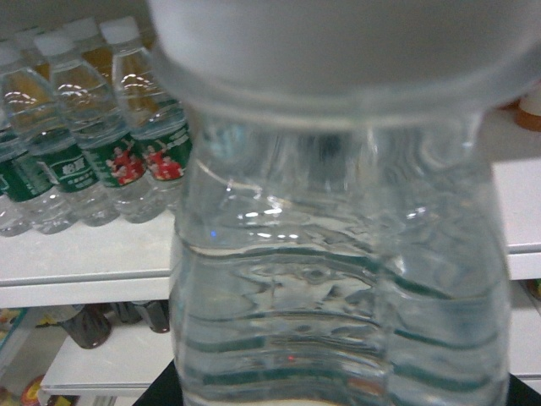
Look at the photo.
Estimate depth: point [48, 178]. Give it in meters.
Somewhere near 0.404 meters.
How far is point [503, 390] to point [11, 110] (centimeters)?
Roughly 45.2 centimeters in a straight line.
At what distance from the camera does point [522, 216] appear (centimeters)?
It's 35.1 centimeters away.
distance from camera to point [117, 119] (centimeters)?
Approximately 35.9 centimeters.
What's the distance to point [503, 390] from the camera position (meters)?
Roughly 0.073 meters from the viewpoint.
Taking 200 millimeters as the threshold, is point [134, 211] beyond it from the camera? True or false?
true
